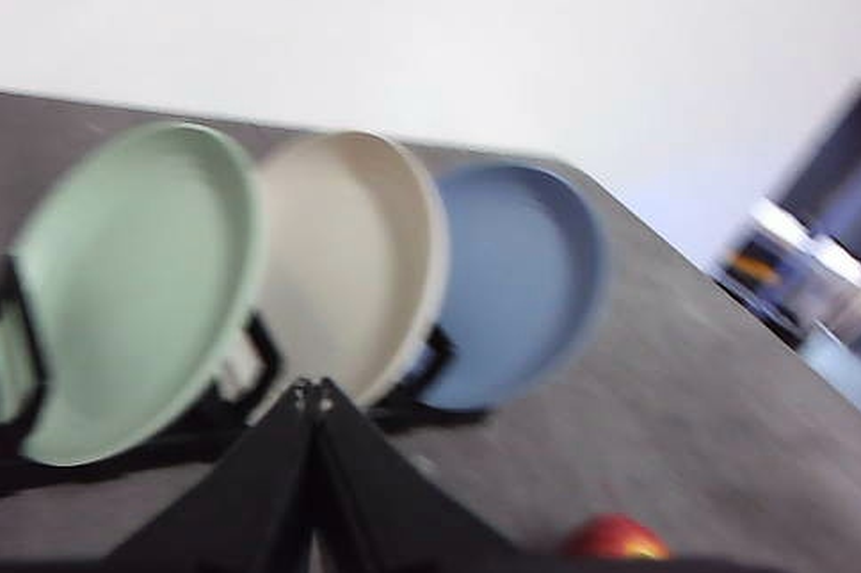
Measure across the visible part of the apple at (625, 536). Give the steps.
Real size ≈ 5.2 cm
Edges: (568, 536), (657, 536)
Apparent size = 657 - 568 = 89 px
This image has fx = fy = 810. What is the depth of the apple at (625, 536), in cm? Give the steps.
Distance from the camera = focal length · real size / apparent size = 810 · 5.2 / 89 = 47.3 cm
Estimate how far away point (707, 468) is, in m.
0.68
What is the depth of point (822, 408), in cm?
84.4
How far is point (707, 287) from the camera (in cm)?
98.7
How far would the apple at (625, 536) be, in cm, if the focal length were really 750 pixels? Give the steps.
Distance from the camera = focal length · real size / apparent size = 750 · 5.2 / 89 = 43.8 cm
